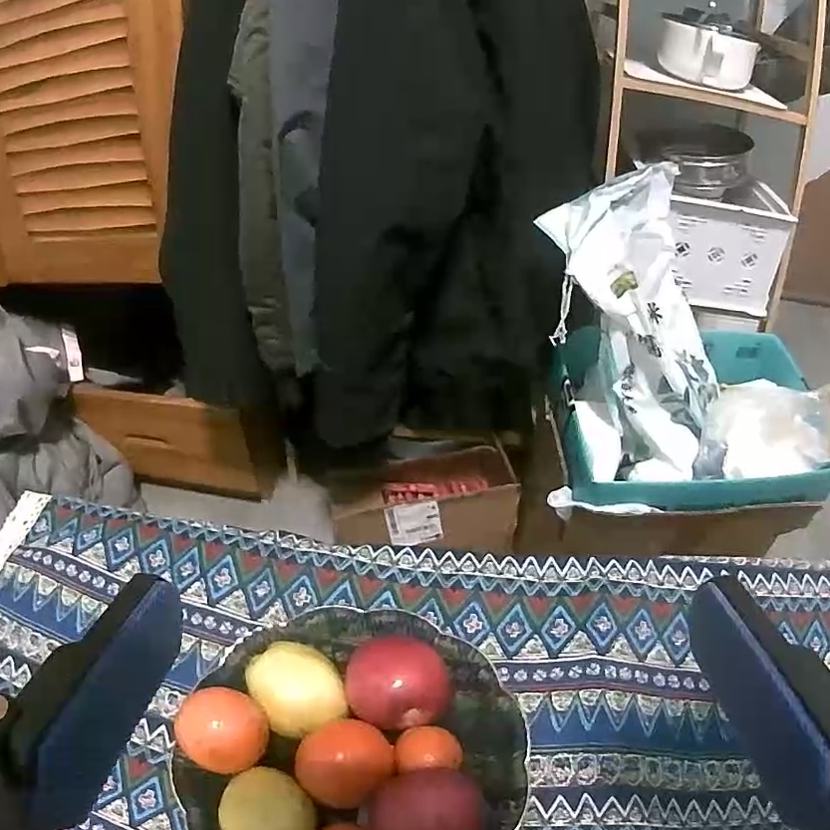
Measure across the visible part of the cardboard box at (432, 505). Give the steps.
Actual span ≈ 26.7 cm
Edges: (333, 519), (519, 494)
Span in the image = √((519 − 333)² + (519 − 494)²) = 188 px
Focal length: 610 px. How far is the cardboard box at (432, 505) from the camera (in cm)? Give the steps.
Distance from the camera = focal length × actual span / span in the image = 610 × 26.7 / 188 = 86.6 cm
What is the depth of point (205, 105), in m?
0.551
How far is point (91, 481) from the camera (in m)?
0.894
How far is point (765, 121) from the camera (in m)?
0.928
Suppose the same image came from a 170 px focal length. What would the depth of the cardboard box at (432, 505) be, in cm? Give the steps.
Distance from the camera = focal length × actual span / span in the image = 170 × 26.7 / 188 = 24.1 cm
